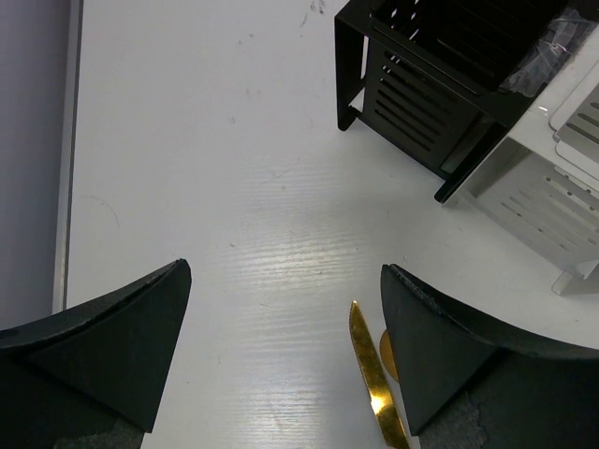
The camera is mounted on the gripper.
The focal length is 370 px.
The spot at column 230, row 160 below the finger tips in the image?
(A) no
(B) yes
(A)
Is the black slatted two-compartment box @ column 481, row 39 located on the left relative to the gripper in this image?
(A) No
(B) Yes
(A)
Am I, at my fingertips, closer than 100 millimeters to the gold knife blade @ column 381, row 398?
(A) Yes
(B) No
(B)
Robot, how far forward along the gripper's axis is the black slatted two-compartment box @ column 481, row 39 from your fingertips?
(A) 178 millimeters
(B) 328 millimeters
(A)
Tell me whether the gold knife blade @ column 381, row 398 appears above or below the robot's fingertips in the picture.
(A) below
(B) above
(A)
